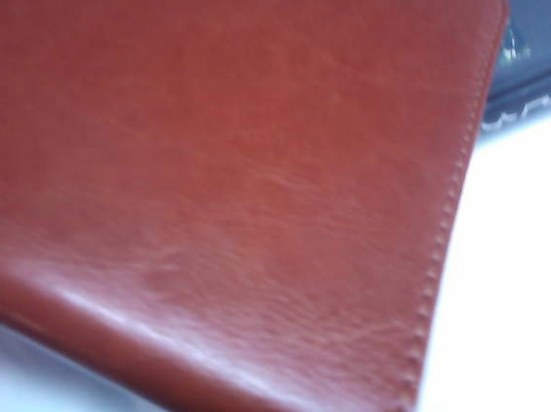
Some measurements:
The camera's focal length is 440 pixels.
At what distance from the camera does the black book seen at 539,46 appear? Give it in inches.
About 6.1 in.
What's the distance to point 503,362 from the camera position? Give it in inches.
About 6.3 in.
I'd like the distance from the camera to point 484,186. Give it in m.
About 0.173 m.
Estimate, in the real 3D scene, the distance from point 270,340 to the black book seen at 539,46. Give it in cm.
About 14.5 cm.
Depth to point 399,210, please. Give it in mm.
About 96 mm.
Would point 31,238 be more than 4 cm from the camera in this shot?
Yes.
